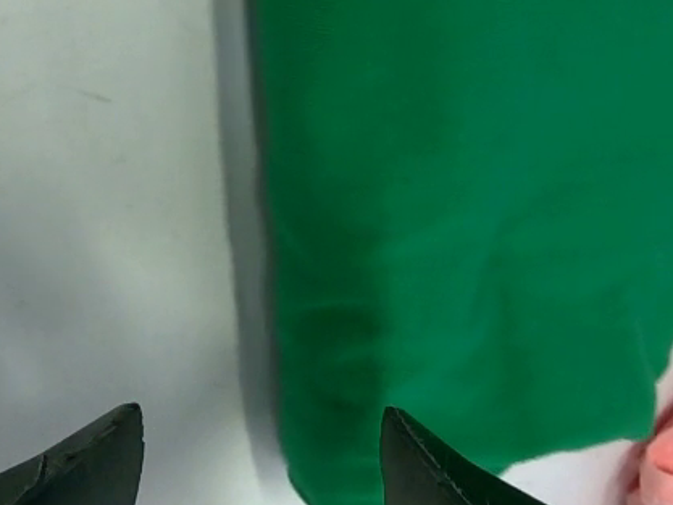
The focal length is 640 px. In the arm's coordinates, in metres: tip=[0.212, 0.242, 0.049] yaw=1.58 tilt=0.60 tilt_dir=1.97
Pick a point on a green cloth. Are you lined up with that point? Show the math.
Green cloth: pixel (497, 131)
Where the gripper would land if it went straight down: (185, 331)
Error right in the picture ≈ 0.074 m
Error up in the picture ≈ 0.052 m
Picture right, in the arm's axes = (cos(yaw), sin(yaw)) = (cos(1.58), sin(1.58)) = (-0.009, 1.000)
Picture up, in the arm's axes = (-sin(yaw), cos(yaw)) = (-1.000, -0.009)
Move = error right × picture right + error up × picture up = 0.074 × (-0.009, 1.000) + 0.052 × (-1.000, -0.009) = (-0.053, 0.074) m
Target = tip + move = (0.212, 0.242) + (-0.053, 0.074) = (0.159, 0.316) m
Distance to move = √((-0.053)² + 0.074²) = 0.091 m
Lined up (within 0.02 m)? 0.091 ≥ 0.02, so no
